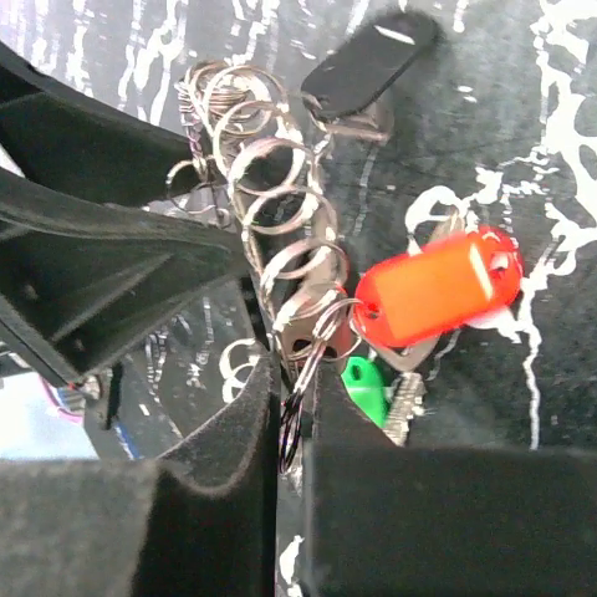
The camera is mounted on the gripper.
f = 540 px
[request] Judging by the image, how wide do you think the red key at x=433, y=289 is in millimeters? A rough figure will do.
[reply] 21 mm
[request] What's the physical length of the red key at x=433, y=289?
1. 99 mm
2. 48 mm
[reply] 2
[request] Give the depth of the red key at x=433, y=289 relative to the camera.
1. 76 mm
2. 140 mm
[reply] 2
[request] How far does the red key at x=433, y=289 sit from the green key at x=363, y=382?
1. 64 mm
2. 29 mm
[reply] 1
